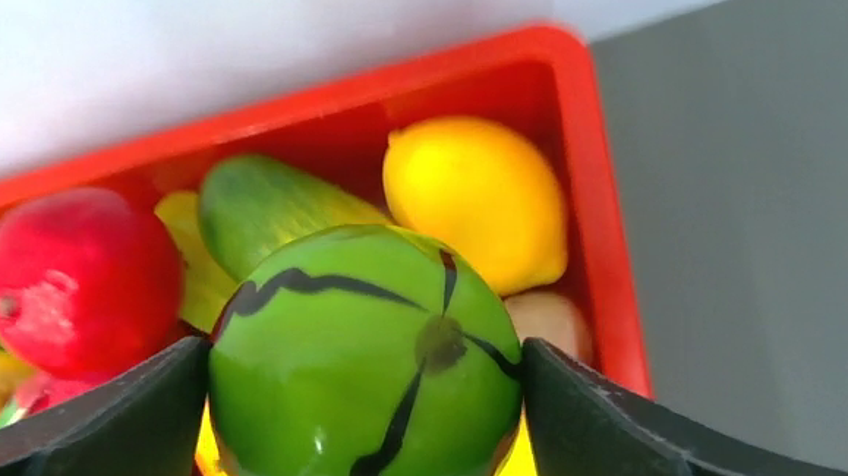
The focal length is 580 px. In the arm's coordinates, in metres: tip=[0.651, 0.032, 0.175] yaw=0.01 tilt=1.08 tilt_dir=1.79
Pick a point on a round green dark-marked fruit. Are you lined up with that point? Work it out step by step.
Round green dark-marked fruit: at (350, 397)
Spot straight below the gripper: (364, 349)
Offset right in the image ≈ 0.011 m (measured in the arm's xy plane; from this camera angle, the point appears left of the landing spot)
Offset up in the image ≈ -0.010 m
Image right, in the arm's axes = (cos(yaw), sin(yaw)) = (cos(0.01), sin(0.01)) = (1.000, 0.010)
Image up, in the arm's axes = (-sin(yaw), cos(yaw)) = (-0.010, 1.000)
Move = offset right × image right + offset up × image up = 0.011 × (1.000, 0.010) + (-0.010) × (-0.010, 1.000) = (0.011, -0.010) m
Target = tip + move = (0.651, 0.032) + (0.011, -0.010) = (0.662, 0.022) m
Length of the move = √(0.011² + (-0.010)²) = 0.015 m
Lined up (within 0.02 m)? 0.015 < 0.02, so yes
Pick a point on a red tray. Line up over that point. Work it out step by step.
Red tray: at (577, 106)
Spot straight below the gripper: (364, 349)
Offset right in the image ≈ 0.056 m
Offset up in the image ≈ 0.085 m
Image right, in the arm's axes = (cos(yaw), sin(yaw)) = (cos(0.01), sin(0.01)) = (1.000, 0.010)
Image up, in the arm's axes = (-sin(yaw), cos(yaw)) = (-0.010, 1.000)
Move = offset right × image right + offset up × image up = 0.056 × (1.000, 0.010) + 0.085 × (-0.010, 1.000) = (0.055, 0.086) m
Target = tip + move = (0.651, 0.032) + (0.055, 0.086) = (0.706, 0.118) m
Length of the move = √(0.055² + 0.086²) = 0.102 m
Lined up before the move (within 0.02 m)? 0.102 ≥ 0.02, so no
